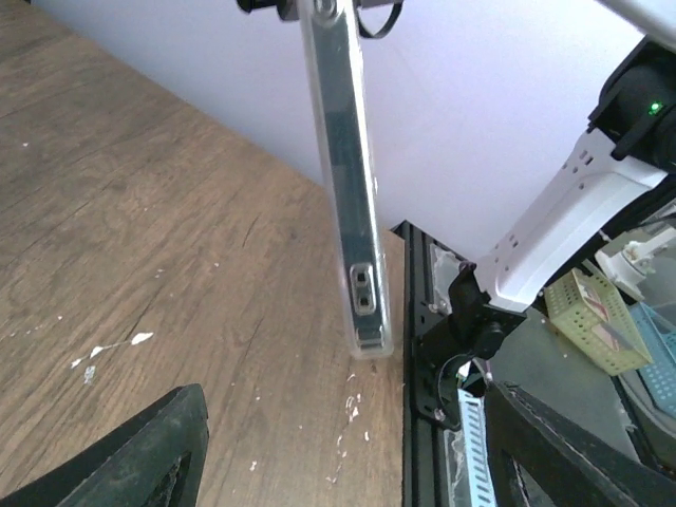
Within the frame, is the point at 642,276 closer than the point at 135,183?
No

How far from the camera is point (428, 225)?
0.808m

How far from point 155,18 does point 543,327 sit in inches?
35.27

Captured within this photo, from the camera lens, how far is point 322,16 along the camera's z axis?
8.3 cm

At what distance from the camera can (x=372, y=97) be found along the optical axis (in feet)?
2.208

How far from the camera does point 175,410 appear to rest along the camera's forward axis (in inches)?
3.07

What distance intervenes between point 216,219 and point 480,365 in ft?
1.415

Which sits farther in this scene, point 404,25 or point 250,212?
point 404,25

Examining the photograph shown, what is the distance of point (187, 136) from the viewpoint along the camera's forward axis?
596 mm

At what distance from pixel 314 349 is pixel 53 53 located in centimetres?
52.7

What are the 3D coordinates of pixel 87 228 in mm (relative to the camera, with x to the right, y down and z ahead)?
(-253, -28, 406)

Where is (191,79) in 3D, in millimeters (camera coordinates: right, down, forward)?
(-252, -296, 686)

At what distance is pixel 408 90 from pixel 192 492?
67.0 cm

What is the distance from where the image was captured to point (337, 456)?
1.301 ft

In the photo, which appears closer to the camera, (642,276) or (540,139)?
(540,139)

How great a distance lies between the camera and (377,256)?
0.095 meters

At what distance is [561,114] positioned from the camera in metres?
0.652
